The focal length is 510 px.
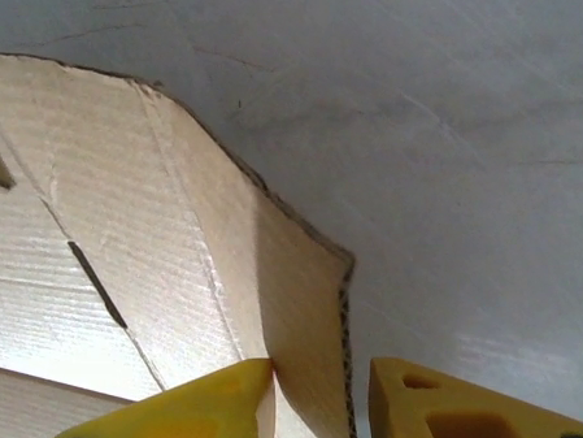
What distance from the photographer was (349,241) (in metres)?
0.147

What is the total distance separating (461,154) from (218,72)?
73mm

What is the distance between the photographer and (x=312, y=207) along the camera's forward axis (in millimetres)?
149

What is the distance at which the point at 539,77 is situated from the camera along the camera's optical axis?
4.40 inches

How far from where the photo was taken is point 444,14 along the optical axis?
11.7cm

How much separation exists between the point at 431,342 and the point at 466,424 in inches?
2.98

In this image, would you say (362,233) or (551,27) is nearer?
(551,27)

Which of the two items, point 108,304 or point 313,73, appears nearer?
point 313,73

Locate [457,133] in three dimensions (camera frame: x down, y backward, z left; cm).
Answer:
(-2.1, -12.4, -4.1)

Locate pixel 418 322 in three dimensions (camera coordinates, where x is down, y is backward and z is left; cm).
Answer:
(3.0, -14.6, -3.6)

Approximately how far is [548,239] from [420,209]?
0.106 feet

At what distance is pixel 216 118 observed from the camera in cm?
15.5

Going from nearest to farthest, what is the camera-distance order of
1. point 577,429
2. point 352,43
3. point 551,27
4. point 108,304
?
point 577,429, point 551,27, point 352,43, point 108,304

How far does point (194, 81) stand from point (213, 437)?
11.0cm

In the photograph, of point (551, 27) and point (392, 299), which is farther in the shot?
point (392, 299)

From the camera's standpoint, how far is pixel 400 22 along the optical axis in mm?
122

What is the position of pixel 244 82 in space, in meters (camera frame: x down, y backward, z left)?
(-0.039, -0.146, 0.013)

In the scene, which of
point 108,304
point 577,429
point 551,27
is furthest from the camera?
point 108,304

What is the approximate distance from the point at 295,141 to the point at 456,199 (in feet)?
0.155

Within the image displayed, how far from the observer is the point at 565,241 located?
0.121 meters

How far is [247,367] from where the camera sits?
0.285 feet

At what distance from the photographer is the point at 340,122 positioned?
5.40 inches

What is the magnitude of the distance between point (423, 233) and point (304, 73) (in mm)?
54
